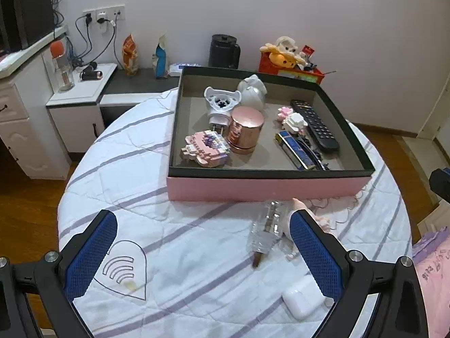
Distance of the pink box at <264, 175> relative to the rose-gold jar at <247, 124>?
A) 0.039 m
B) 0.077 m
B) 0.077 m
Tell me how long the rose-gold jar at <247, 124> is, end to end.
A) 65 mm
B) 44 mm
A) 65 mm
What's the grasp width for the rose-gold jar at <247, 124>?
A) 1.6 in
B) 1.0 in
A) 1.6 in
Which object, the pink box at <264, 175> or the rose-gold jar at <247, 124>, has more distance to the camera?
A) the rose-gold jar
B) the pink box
A) the rose-gold jar
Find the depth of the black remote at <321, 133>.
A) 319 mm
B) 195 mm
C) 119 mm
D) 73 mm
A) 319 mm
